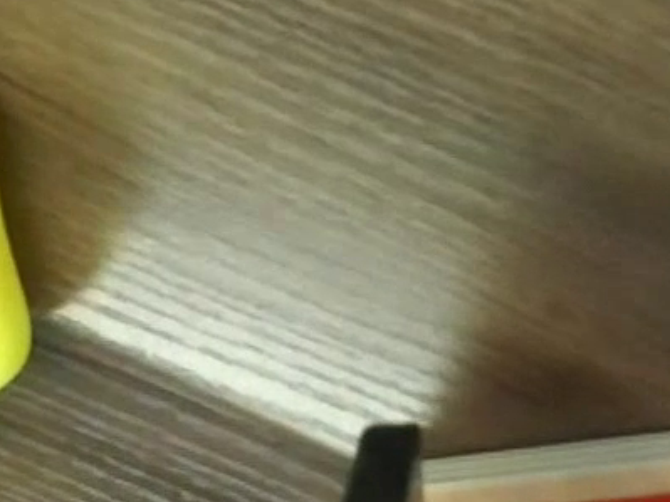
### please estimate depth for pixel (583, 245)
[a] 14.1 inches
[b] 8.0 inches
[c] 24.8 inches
b

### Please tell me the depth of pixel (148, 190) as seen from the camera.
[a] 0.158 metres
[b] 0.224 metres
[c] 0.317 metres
b

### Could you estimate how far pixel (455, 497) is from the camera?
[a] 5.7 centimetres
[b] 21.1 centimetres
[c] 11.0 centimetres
b

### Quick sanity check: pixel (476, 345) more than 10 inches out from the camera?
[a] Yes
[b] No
b

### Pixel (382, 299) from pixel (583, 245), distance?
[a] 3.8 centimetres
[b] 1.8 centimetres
a

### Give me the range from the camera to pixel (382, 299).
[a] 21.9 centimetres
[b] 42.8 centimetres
a

